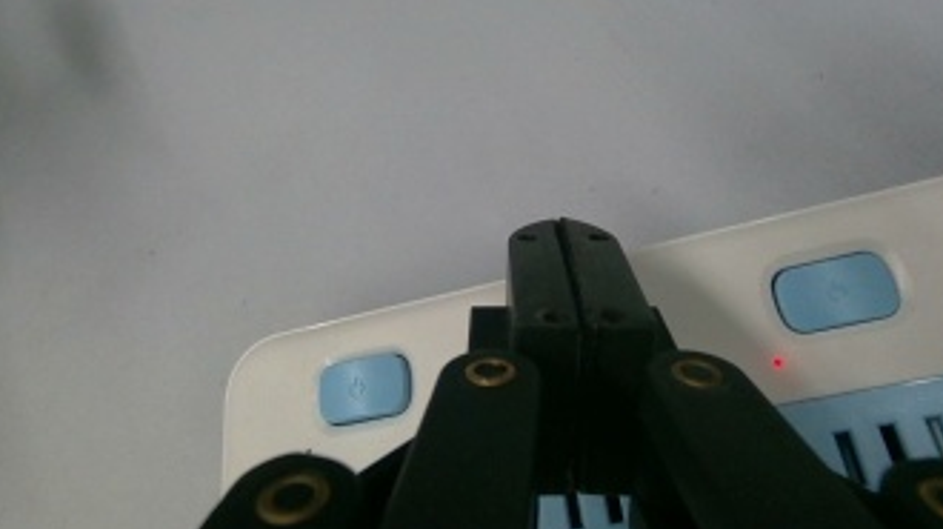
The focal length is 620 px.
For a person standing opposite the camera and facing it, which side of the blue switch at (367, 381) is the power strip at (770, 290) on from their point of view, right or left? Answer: Left.
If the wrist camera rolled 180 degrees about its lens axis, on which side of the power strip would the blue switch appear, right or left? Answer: Right.
